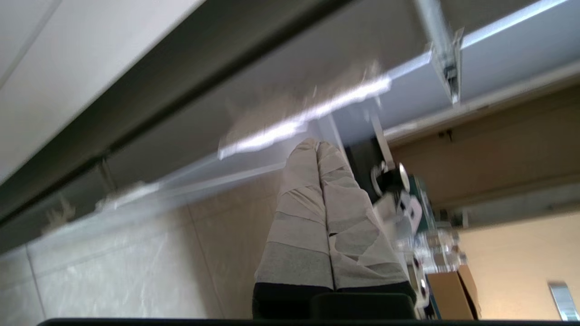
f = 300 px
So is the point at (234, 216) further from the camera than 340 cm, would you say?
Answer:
no
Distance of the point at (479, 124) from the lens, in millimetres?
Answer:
2120 mm
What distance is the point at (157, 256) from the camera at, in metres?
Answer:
1.207 m
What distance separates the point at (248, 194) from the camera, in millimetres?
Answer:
1767 mm
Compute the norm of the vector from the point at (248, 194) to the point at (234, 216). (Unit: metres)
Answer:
0.191 m
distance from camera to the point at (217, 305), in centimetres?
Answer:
133.8 cm
